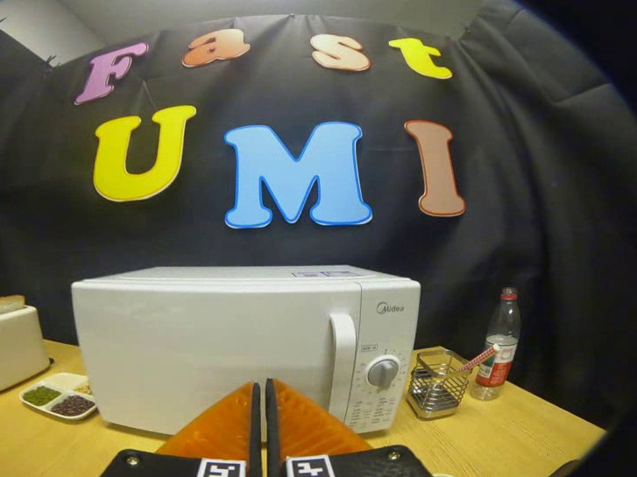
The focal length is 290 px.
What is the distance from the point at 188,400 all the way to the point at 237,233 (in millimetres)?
445

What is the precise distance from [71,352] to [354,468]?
0.765 metres

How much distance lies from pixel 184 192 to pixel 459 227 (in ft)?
2.240

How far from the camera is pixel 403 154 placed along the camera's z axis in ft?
2.267

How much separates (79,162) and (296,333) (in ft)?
2.636

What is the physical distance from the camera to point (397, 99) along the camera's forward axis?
2.372 feet

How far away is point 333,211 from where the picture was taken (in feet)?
2.146

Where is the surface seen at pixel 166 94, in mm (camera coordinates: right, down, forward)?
(-409, -507, 659)

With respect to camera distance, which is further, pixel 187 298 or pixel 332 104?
pixel 332 104

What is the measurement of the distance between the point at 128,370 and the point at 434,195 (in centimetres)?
73.2

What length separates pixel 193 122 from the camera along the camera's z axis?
0.652 meters

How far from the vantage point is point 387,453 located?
64mm

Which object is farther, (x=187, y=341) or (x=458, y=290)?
(x=458, y=290)

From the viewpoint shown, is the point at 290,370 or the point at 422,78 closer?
the point at 290,370

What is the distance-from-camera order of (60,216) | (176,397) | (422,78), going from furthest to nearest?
(422,78), (60,216), (176,397)

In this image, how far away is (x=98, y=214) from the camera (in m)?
0.574

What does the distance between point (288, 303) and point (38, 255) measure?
0.790 metres

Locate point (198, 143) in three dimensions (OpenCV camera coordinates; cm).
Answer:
(-28.7, -28.6, 64.4)

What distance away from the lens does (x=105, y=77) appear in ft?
2.105

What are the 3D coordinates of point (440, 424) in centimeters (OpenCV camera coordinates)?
(19.8, 29.1, 30.2)

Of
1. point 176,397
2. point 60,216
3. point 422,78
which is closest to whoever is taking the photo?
point 176,397

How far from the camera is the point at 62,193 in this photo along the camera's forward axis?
55.5cm

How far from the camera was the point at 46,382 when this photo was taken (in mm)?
271
